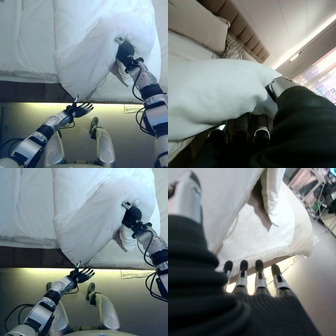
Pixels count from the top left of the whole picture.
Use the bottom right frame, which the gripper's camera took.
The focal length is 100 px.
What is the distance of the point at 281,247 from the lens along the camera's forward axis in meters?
0.64

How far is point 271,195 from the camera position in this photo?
1.254ft

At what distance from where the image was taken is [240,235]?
351 mm

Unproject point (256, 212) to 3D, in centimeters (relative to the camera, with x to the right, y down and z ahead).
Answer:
(2.0, -15.6, 41.5)

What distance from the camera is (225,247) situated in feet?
1.01

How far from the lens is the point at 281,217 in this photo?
54.5 centimetres

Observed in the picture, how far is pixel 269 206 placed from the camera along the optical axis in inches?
16.57

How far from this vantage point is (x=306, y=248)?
862 millimetres

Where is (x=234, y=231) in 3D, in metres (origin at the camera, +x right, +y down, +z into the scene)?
(-0.055, -0.066, 0.328)

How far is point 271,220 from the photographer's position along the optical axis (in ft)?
1.53

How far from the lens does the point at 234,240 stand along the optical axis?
0.33m

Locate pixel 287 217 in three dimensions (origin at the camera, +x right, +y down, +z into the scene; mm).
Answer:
(203, -197, 604)
